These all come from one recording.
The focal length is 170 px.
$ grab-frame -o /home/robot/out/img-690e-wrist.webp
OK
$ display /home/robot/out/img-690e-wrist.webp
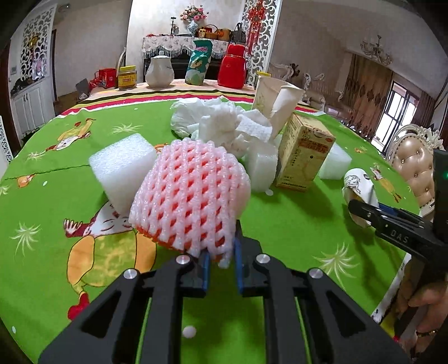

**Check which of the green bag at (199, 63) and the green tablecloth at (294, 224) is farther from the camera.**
the green bag

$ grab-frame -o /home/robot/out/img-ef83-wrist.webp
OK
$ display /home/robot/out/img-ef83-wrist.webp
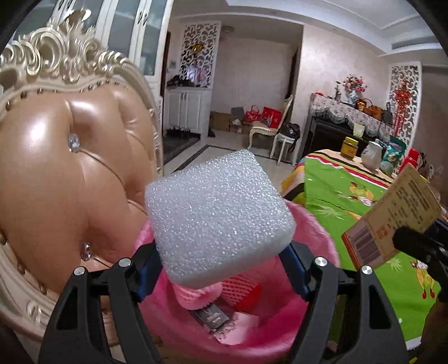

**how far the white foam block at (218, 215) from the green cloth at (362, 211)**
~0.429 meters

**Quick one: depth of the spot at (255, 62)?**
~3.124 meters

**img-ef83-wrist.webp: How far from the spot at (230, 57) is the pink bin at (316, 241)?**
~4.289 meters

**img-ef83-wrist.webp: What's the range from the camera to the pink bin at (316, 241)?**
~0.199 meters

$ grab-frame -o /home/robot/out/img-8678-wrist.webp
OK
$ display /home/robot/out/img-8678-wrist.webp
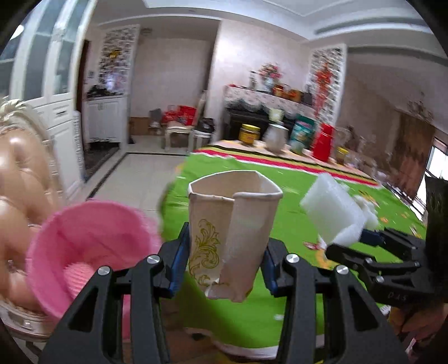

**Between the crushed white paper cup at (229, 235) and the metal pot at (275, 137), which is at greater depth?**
the metal pot

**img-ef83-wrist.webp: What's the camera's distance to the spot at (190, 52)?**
~2.627 meters

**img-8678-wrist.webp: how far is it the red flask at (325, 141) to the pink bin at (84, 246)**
~1.220 meters

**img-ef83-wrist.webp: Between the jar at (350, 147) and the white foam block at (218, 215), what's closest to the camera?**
the white foam block

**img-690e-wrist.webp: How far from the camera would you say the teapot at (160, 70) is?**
~0.554 meters

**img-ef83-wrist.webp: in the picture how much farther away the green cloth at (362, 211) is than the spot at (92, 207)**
~0.169 meters

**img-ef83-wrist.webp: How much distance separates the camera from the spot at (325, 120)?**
~2.080 meters

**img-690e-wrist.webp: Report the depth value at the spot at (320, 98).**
~3.052 meters

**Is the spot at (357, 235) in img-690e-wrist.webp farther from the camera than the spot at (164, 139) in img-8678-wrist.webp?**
no

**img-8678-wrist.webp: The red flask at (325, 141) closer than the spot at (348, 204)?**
no

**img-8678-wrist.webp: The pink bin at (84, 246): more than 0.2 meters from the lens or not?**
yes

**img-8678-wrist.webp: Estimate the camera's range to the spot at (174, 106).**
~3.550 meters

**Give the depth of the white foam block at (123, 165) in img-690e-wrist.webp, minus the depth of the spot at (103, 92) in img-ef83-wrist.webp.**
-0.066 meters

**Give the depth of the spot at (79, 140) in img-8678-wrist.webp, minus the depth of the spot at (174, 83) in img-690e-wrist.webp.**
0.749 meters

